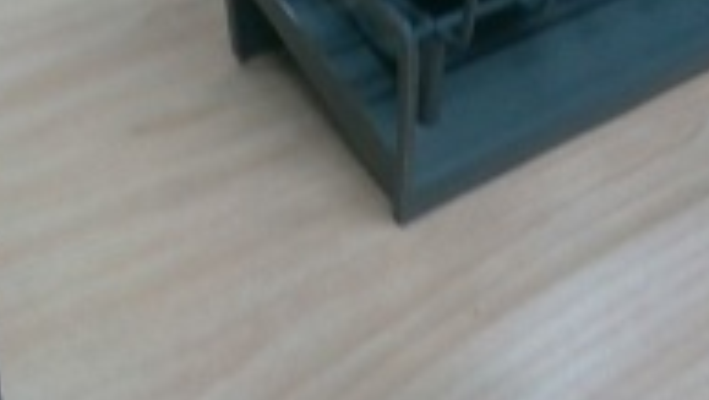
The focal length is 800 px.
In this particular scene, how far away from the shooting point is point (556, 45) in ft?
0.817

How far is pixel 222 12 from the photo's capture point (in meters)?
0.296

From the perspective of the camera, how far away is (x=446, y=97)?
230 mm

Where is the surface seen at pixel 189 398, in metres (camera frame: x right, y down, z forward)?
(-0.038, 0.046, 0.180)

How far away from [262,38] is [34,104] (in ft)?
0.256

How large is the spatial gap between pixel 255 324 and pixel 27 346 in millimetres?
56

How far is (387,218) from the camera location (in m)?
0.222

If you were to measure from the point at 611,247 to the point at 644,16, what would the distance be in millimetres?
89

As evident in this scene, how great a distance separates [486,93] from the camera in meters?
0.234

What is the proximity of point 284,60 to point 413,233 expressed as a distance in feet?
0.290

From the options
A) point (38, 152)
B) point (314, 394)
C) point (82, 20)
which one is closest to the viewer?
point (314, 394)

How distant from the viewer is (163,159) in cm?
23.8

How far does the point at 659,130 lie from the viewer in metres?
0.252

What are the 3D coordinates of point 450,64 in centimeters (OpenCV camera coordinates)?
(2.7, -3.9, 23.5)

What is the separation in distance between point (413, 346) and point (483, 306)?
0.022 metres

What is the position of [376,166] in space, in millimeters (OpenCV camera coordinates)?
(6, -9, 225)

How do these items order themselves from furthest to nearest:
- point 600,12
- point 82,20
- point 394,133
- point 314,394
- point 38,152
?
point 82,20
point 600,12
point 38,152
point 394,133
point 314,394

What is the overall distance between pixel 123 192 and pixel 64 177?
0.019 m

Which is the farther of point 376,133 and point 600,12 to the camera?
point 600,12

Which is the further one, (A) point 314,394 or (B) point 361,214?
(B) point 361,214

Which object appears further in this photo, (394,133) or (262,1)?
(262,1)

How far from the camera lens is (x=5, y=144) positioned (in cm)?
24.1

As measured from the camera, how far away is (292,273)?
0.207 m
